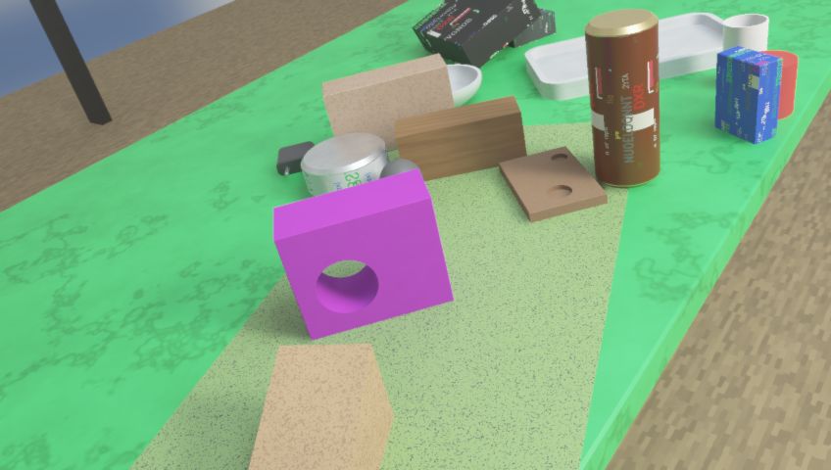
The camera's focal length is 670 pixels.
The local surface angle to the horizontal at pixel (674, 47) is 0 degrees.
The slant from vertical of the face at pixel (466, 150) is 0 degrees.
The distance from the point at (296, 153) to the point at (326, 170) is 112 millimetres.
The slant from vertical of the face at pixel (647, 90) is 0 degrees.
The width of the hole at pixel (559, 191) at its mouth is 22 millimetres.
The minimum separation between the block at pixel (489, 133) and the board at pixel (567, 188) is 7 millimetres.
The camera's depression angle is 31 degrees.
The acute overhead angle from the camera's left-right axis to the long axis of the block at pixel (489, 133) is 2 degrees.
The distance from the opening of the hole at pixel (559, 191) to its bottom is 4 millimetres.
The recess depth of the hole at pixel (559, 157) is 4 millimetres.
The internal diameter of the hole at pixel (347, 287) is 43 millimetres.
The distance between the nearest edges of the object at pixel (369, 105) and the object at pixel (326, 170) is 5 millimetres.
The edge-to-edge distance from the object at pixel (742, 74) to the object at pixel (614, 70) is 82 millimetres.
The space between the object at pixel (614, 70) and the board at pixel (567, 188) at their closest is 5 millimetres.
